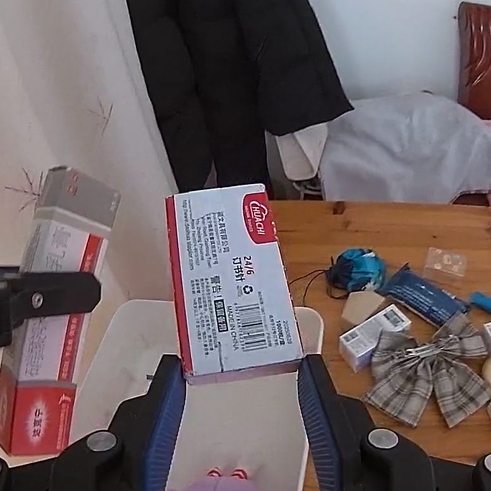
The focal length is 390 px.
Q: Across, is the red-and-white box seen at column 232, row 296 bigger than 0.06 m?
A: nope
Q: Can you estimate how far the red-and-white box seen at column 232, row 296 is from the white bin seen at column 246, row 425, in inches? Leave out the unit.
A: 11.8
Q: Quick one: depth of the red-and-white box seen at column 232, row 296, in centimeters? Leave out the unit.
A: 11.8
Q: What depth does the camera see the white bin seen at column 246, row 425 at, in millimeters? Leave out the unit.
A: 376
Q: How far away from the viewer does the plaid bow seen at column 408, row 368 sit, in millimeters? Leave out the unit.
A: 382
